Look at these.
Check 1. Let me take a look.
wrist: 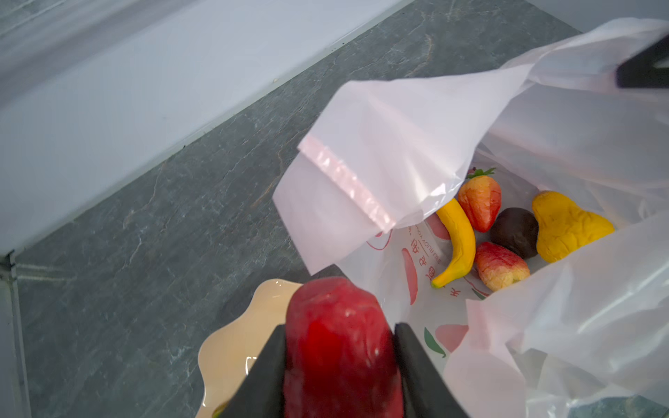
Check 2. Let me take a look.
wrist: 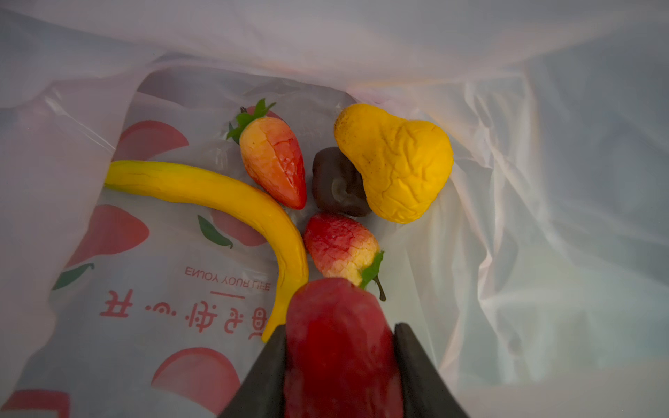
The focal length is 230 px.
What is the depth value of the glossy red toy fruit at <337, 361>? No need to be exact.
around 8 cm
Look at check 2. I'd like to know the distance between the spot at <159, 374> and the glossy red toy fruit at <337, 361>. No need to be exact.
around 14 cm
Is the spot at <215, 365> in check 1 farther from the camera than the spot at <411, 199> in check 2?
yes
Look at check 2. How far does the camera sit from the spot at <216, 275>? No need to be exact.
around 19 cm
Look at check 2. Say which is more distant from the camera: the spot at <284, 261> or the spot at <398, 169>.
the spot at <284, 261>
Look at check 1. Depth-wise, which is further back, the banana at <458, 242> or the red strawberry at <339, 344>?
the banana
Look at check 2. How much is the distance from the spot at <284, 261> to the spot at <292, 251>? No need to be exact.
around 1 cm
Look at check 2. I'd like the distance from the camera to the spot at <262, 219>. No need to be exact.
around 19 cm
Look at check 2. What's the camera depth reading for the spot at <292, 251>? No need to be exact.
around 19 cm
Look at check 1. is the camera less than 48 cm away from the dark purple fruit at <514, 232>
yes
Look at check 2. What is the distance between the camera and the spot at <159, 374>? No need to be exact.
around 14 cm
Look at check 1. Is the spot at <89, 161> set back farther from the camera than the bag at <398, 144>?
yes
